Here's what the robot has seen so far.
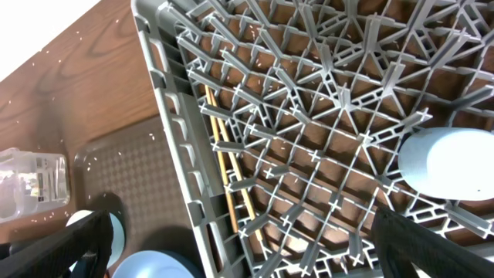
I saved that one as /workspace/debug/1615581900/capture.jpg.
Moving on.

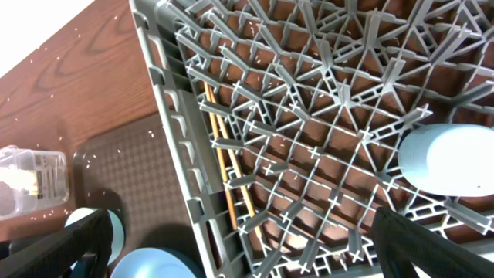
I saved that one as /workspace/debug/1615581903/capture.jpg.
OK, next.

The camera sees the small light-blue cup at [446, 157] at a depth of 20 centimeters.
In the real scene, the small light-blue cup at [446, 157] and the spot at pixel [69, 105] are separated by 67 centimeters, point to point.
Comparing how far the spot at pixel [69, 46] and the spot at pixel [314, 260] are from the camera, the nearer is the spot at pixel [314, 260].
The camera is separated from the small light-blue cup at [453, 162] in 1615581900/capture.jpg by 20 centimeters.
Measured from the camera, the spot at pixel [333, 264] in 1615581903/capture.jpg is 32 centimeters away.
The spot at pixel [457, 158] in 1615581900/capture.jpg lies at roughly 20 centimeters from the camera.
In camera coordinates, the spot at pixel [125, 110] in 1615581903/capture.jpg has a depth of 49 centimeters.
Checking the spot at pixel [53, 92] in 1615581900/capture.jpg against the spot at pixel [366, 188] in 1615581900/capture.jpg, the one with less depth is the spot at pixel [366, 188] in 1615581900/capture.jpg.
